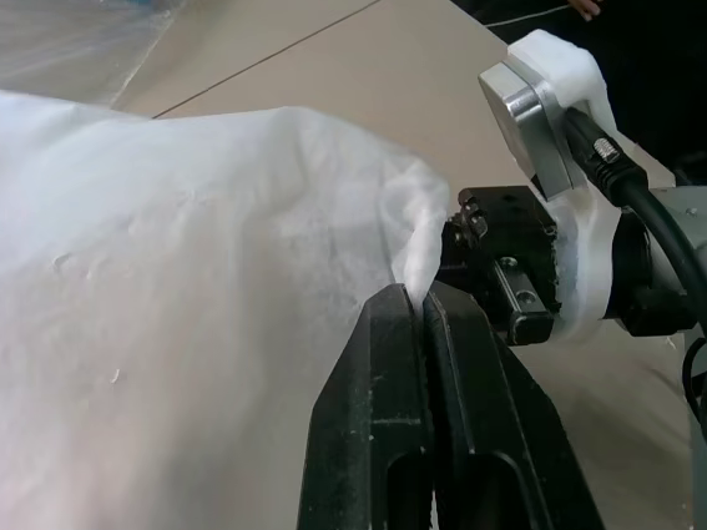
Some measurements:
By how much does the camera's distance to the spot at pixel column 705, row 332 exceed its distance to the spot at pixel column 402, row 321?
4.5 cm

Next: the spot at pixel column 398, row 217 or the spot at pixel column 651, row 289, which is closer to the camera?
the spot at pixel column 398, row 217

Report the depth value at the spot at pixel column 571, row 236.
17.6 cm

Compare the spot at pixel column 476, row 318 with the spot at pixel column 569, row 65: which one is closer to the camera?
the spot at pixel column 476, row 318

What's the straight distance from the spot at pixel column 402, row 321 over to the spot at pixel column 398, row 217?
7.0 cm

